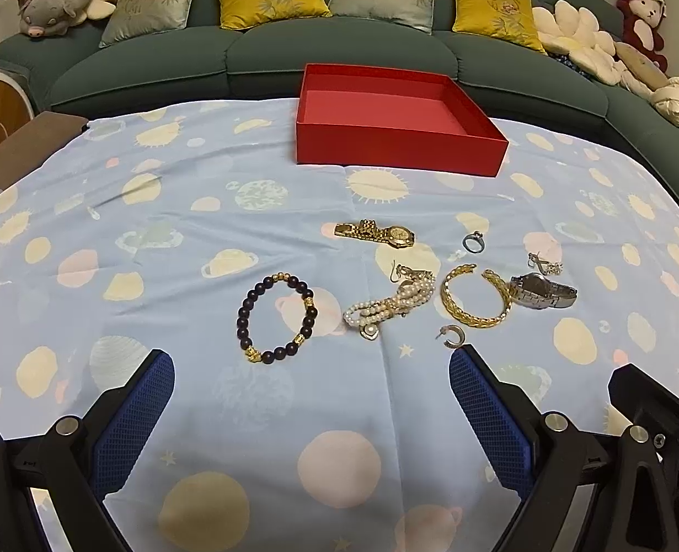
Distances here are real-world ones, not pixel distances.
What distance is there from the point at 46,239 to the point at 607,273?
593 millimetres

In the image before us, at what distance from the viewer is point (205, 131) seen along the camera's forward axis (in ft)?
1.322

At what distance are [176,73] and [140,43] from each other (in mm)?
300

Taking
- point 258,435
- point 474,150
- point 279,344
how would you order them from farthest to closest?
point 474,150
point 279,344
point 258,435

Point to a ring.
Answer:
(474, 241)

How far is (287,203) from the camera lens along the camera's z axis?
1.027ft

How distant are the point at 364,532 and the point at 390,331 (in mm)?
134

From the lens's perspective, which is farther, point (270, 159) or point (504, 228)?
point (270, 159)

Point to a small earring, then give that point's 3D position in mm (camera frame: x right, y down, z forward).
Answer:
(545, 265), at (196, -8, 282)

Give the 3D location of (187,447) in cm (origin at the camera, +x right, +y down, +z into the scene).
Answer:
(-8.6, 10.2, 16.8)

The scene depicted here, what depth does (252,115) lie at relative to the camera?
43.7cm

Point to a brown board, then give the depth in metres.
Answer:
(28, 146), 0.353 metres

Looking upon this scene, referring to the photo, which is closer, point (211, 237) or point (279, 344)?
point (279, 344)

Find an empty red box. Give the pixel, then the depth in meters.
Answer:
(398,118), 0.449 meters

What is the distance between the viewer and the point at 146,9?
2.861ft

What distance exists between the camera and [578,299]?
0.844ft

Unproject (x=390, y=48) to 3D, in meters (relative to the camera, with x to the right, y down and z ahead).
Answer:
(0.165, -0.667, 0.846)

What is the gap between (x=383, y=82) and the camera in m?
0.491

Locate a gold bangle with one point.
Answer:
[474, 296]

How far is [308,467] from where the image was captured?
0.171 metres

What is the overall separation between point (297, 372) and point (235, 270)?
0.098 meters

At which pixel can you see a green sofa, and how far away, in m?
[340, 47], 0.834 m

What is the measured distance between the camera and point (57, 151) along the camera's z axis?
37.1cm
